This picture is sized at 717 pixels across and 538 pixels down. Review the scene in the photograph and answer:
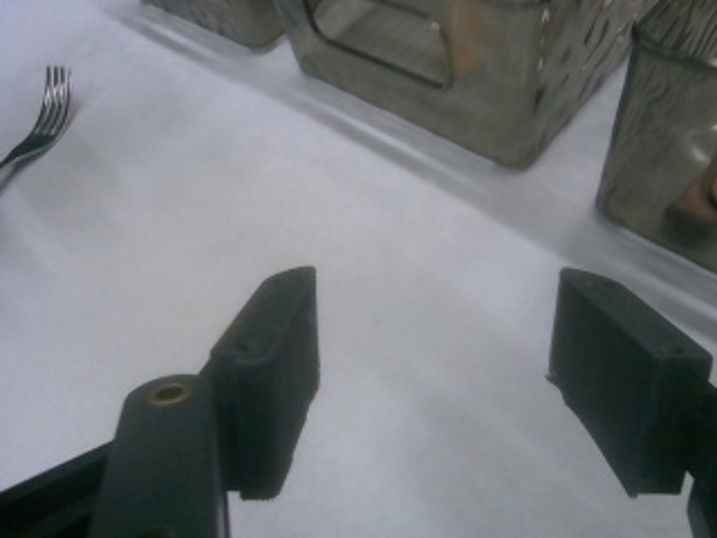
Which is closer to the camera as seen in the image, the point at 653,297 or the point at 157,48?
the point at 653,297

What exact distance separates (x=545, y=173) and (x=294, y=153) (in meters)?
0.12

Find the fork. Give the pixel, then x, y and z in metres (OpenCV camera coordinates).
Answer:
[7,167], at (-0.203, -0.059, 0.295)

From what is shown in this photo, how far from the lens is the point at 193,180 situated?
0.830 feet

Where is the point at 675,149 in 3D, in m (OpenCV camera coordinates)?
(0.095, -0.036, 0.139)

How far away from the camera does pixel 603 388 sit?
80 mm

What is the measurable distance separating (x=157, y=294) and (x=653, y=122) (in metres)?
0.20

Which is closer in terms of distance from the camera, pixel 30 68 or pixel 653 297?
pixel 653 297

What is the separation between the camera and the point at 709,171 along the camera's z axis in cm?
13.6

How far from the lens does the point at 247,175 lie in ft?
0.81

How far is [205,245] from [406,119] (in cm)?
11.3

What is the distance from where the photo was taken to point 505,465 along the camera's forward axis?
0.493 ft

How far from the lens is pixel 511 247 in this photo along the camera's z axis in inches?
7.46

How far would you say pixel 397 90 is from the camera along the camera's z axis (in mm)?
224

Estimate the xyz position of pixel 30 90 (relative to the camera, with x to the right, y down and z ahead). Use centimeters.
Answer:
(-21.6, -11.8, 33.5)

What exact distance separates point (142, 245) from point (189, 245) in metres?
0.03

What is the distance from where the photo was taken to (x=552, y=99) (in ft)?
0.61

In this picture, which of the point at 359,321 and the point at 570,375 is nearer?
the point at 570,375
